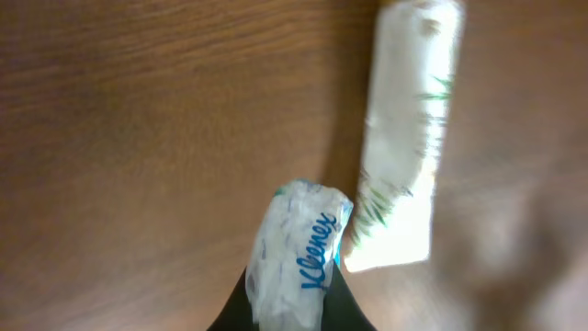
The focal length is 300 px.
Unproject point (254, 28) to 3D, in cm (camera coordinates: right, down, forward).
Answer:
(-2.8, -9.8, 21.2)

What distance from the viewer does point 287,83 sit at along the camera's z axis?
222mm

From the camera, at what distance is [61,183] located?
0.209m

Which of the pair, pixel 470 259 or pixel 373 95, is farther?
pixel 470 259

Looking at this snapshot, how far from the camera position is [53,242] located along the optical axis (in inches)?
8.45

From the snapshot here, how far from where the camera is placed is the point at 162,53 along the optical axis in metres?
0.205

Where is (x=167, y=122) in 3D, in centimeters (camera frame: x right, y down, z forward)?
(-9.1, -3.1, 21.3)

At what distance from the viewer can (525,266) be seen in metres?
0.285

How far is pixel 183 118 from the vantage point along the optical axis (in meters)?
0.215

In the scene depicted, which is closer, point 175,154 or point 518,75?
point 175,154

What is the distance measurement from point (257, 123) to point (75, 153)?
5.08 inches

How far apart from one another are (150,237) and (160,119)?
0.090 metres

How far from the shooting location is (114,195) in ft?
0.708

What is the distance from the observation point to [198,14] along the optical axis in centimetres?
20.4

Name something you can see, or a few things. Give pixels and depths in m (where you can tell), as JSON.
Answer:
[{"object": "pack", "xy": [299, 253]}, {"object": "tube", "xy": [404, 138], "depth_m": 0.196}]

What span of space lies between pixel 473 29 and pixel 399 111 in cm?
11.2

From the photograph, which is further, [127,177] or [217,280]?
[217,280]

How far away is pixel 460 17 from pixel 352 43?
3.64 inches
